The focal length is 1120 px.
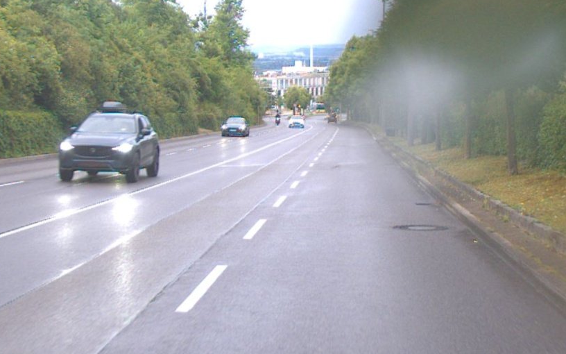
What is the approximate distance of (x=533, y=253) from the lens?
1234 centimetres

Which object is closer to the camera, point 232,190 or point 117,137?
point 232,190

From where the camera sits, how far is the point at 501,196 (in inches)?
736

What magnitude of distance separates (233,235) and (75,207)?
18.4ft

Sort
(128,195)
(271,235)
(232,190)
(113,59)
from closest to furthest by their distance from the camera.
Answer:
(271,235), (128,195), (232,190), (113,59)

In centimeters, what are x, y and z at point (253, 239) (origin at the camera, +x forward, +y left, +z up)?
(1536, 40, -80)

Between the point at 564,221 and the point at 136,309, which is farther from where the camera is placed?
the point at 564,221

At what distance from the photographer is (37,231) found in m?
16.1

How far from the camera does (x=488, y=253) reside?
13.7 meters

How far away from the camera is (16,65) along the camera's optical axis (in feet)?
136

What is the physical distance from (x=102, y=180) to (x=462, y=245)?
1611 centimetres

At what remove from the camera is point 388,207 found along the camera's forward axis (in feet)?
71.0

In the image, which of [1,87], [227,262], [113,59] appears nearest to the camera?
[227,262]

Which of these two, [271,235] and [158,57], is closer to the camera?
[271,235]

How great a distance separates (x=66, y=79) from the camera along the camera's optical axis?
157ft

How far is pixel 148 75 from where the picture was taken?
67.1m

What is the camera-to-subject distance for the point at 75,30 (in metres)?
51.3

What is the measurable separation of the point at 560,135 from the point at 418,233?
5925mm

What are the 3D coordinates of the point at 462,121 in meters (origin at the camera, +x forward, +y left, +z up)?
(39.18, -6.35, 1.88)

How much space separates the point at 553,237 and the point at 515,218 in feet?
9.89

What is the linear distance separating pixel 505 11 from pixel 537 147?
29.9 feet

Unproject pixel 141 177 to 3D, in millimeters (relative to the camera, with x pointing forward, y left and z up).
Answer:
(28873, 3609, 7)

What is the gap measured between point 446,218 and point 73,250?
754cm
